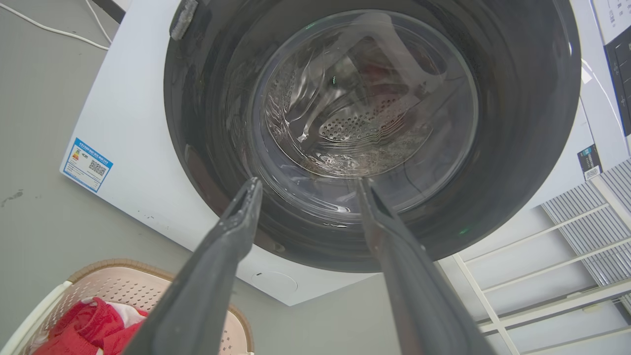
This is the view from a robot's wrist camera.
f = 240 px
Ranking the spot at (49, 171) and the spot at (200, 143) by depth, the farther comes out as the spot at (49, 171).
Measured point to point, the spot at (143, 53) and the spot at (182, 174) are 0.191 m apart.
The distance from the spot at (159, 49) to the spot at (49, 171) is 0.394 m.
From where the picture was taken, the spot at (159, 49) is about 0.288 m away.
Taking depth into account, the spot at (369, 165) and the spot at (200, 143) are 0.268 m apart.
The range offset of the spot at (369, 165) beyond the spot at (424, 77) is 0.106 m.
